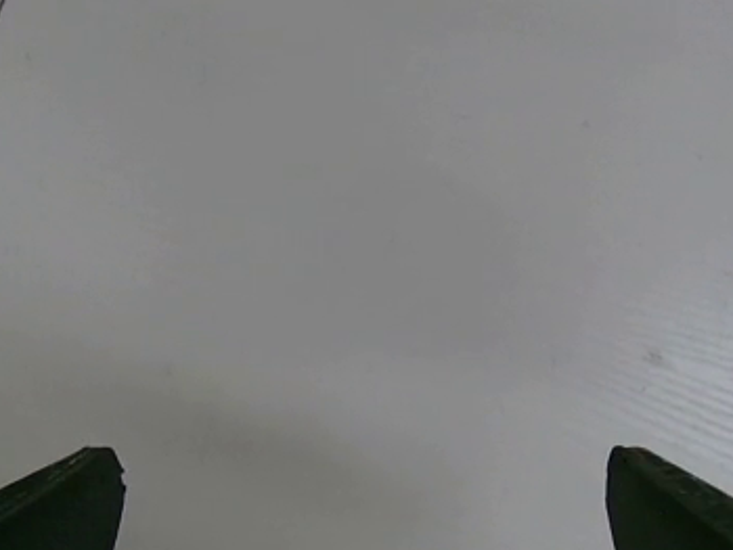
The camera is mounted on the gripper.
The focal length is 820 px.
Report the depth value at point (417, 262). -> 265 millimeters
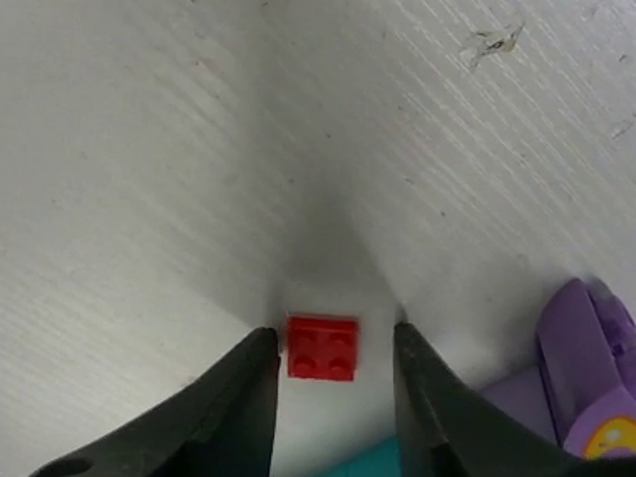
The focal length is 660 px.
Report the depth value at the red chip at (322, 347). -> 150 millimeters
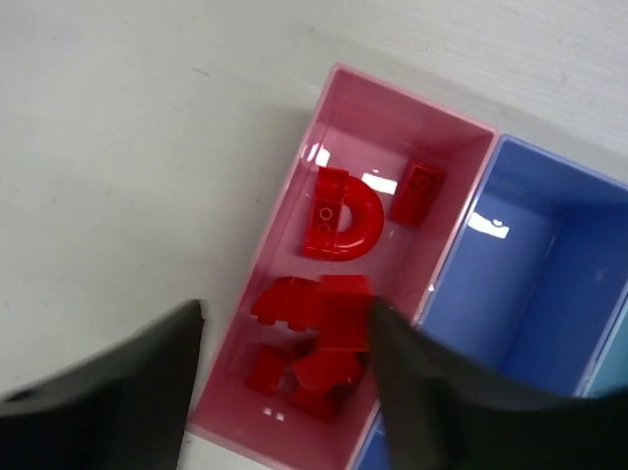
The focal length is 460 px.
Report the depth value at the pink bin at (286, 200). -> 205 millimeters
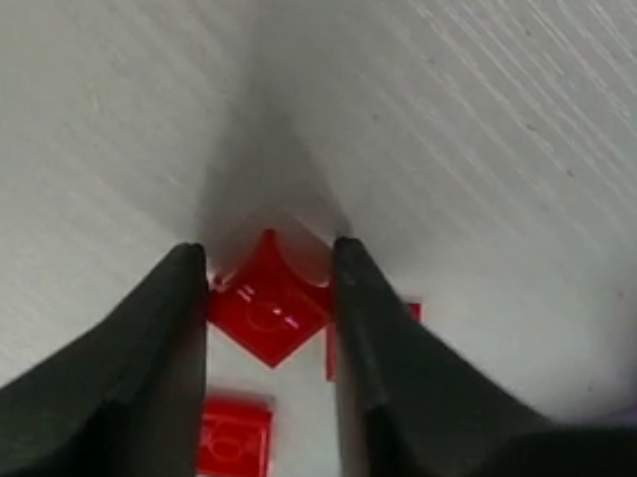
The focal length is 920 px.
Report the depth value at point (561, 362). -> 158 millimeters
